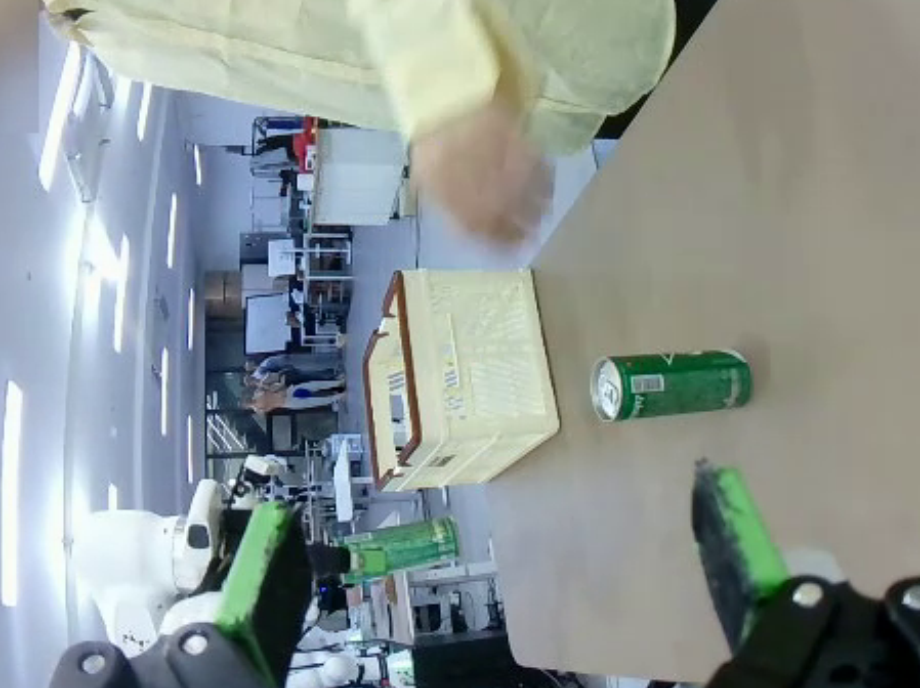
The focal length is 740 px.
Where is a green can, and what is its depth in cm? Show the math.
Location: (668, 383)
Endpoints: (670, 355), (673, 414)
Size in pixels = √((673 − 670)² + (414 − 355)²) = 59 px
Real size ≈ 4.8 cm
Distance = focal length × real size / size in pixels = 740 × 4.8 / 59 = 60.2 cm
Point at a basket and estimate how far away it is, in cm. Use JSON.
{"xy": [455, 367], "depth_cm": 98.3}
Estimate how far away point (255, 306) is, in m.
5.179
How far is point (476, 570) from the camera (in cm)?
356.5
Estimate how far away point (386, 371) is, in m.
1.208
